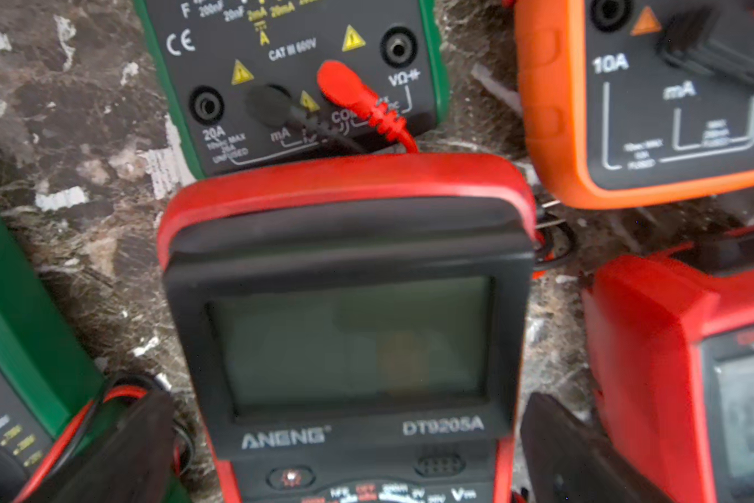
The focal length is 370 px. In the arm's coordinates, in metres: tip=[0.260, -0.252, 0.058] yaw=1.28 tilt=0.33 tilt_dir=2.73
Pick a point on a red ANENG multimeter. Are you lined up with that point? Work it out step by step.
Red ANENG multimeter: pixel (344, 348)
Where the gripper would land: (346, 413)
Offset right in the image ~ -0.001 m
Offset up in the image ~ 0.021 m
Image right, in the arm's axes = (cos(yaw), sin(yaw)) = (cos(1.28), sin(1.28)) = (0.287, 0.958)
Image up, in the arm's axes = (-sin(yaw), cos(yaw)) = (-0.958, 0.287)
Move = offset right * image right + offset up * image up = -0.001 * (0.287, 0.958) + 0.021 * (-0.958, 0.287) = (-0.020, 0.005) m
Goal = tip + move = (0.260, -0.252) + (-0.020, 0.005) = (0.240, -0.247) m
Length of the move = sqrt((-0.020)**2 + 0.005**2) = 0.021 m
Lined up (within 0.02 m)? 0.021 >= 0.02, so no
